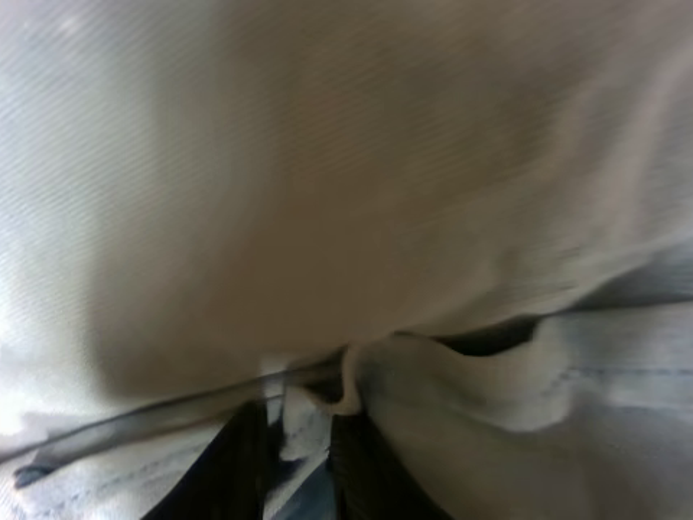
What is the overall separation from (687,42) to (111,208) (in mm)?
99

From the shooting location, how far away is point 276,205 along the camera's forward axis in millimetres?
86

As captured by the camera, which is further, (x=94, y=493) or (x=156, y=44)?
(x=94, y=493)

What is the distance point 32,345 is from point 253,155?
0.063m

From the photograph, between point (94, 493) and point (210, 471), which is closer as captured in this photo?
point (210, 471)

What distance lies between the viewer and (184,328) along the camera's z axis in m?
0.093

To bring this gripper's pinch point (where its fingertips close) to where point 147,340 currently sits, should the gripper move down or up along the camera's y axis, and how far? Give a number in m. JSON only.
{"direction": "up", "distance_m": 0.018}

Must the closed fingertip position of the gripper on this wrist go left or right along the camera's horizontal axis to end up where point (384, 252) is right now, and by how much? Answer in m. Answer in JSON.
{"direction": "right", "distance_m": 0.017}

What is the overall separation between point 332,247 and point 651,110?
0.057 metres

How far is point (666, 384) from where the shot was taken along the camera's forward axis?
0.321ft

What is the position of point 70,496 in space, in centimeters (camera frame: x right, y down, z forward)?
(-6.5, 5.6, 10.4)

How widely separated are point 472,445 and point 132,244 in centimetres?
8.1

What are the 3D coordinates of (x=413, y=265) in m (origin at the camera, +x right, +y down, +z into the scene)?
(0.012, 0.001, 0.089)

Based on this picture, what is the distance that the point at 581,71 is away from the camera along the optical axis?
7.8 centimetres

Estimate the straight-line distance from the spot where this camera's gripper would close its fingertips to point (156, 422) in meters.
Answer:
0.033

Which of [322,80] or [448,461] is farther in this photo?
[448,461]

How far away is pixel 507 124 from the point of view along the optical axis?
82 millimetres

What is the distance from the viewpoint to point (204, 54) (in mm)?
74

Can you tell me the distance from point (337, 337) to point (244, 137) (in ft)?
0.141

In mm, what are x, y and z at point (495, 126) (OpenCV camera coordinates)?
(25, -23, 82)

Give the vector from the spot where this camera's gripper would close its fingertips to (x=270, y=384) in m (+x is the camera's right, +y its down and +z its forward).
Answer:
(-0.006, -0.008, 0.004)

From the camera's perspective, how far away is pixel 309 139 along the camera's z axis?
82mm

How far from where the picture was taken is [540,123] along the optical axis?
3.20 inches

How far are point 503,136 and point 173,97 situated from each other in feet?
0.185

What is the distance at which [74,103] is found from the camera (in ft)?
0.250
